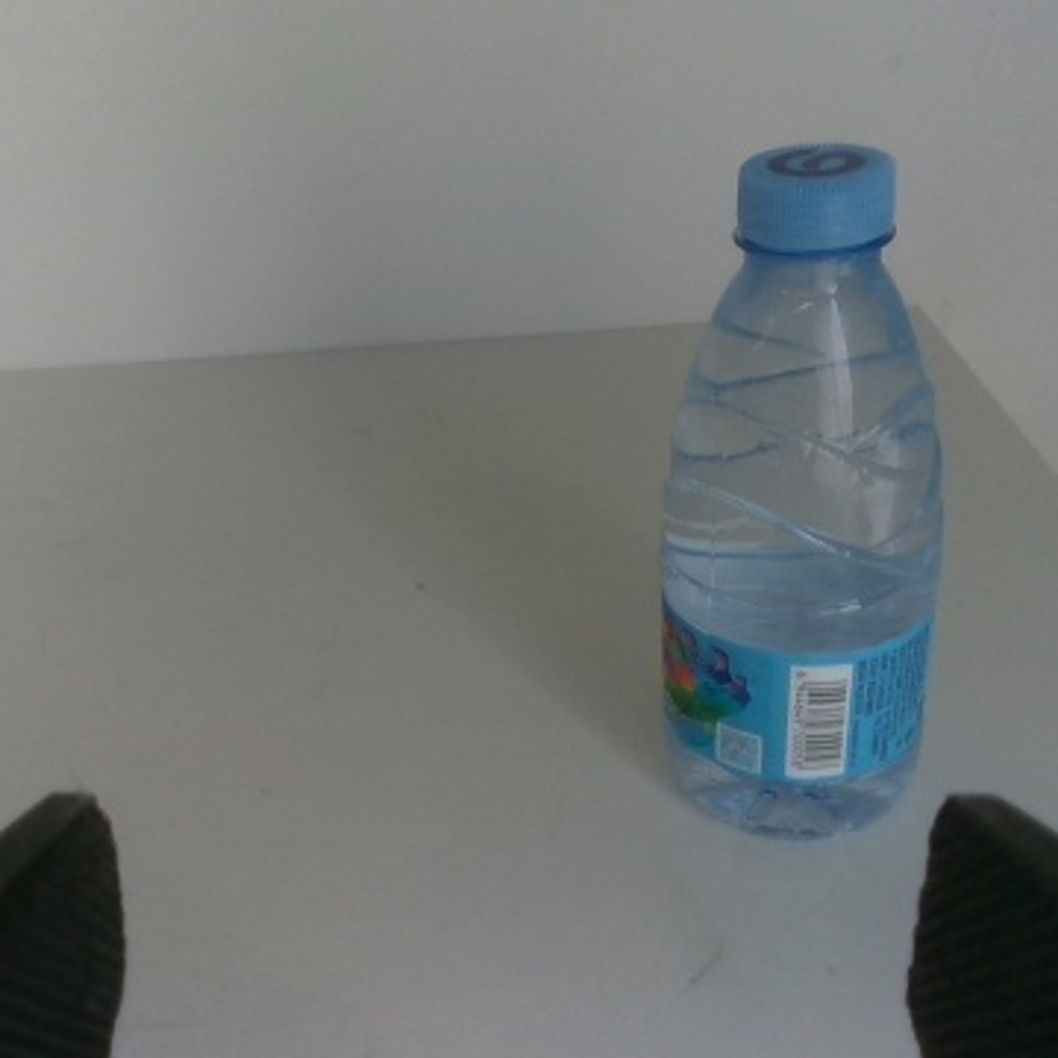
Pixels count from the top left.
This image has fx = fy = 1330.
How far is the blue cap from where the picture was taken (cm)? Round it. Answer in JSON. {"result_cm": 27}
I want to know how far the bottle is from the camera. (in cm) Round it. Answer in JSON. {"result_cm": 30}
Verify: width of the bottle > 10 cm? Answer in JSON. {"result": false}
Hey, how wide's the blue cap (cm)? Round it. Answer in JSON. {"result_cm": 3}
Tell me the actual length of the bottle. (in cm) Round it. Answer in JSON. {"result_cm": 17}
